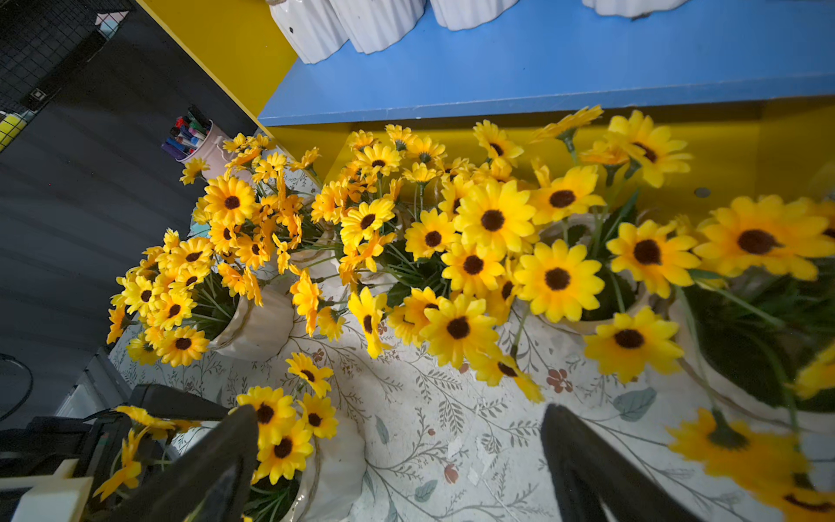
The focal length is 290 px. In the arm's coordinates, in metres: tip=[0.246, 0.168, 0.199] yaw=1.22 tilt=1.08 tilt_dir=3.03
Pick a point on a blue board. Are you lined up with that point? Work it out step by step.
Blue board: at (552, 57)
Spot straight below the gripper: (501, 443)
Error right in the picture ≈ 0.093 m
Error up in the picture ≈ 0.211 m
Picture right, in the arm's axes = (cos(yaw), sin(yaw)) = (cos(1.22), sin(1.22)) = (0.344, 0.939)
Picture up, in the arm's axes = (-sin(yaw), cos(yaw)) = (-0.939, 0.344)
Move = error right × picture right + error up × picture up = 0.093 × (0.344, 0.939) + 0.211 × (-0.939, 0.344) = (-0.166, 0.160) m
Goal = tip + move = (0.246, 0.168) + (-0.166, 0.160) = (0.080, 0.328) m
Distance to move = √((-0.166)² + 0.160²) = 0.231 m
Lined up (within 0.02 m)? 0.231 ≥ 0.02, so no
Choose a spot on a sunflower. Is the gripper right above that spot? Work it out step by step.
Sunflower: at (558, 279)
Spot straight below the gripper: (501, 443)
Error right in the picture ≈ 0.060 m
Error up in the picture ≈ 0.065 m
Picture right, in the arm's axes = (cos(yaw), sin(yaw)) = (cos(1.22), sin(1.22)) = (0.344, 0.939)
Picture up, in the arm's axes = (-sin(yaw), cos(yaw)) = (-0.939, 0.344)
Move = error right × picture right + error up × picture up = 0.060 × (0.344, 0.939) + 0.065 × (-0.939, 0.344) = (-0.040, 0.079) m
Goal = tip + move = (0.246, 0.168) + (-0.040, 0.079) = (0.206, 0.247) m
Distance to move = √((-0.040)² + 0.079²) = 0.089 m
Lined up (within 0.02 m)? 0.089 ≥ 0.02, so no
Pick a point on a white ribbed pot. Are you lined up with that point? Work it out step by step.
White ribbed pot: at (305, 18)
Spot straight below the gripper: (501, 443)
Error right in the picture ≈ -0.127 m
Error up in the picture ≈ 0.392 m
Picture right, in the arm's axes = (cos(yaw), sin(yaw)) = (cos(1.22), sin(1.22)) = (0.344, 0.939)
Picture up, in the arm's axes = (-sin(yaw), cos(yaw)) = (-0.939, 0.344)
Move = error right × picture right + error up × picture up = -0.127 × (0.344, 0.939) + 0.392 × (-0.939, 0.344) = (-0.412, 0.016) m
Goal = tip + move = (0.246, 0.168) + (-0.412, 0.016) = (-0.166, 0.184) m
Distance to move = √((-0.412)² + 0.016²) = 0.412 m
Lined up (within 0.02 m)? 0.412 ≥ 0.02, so no
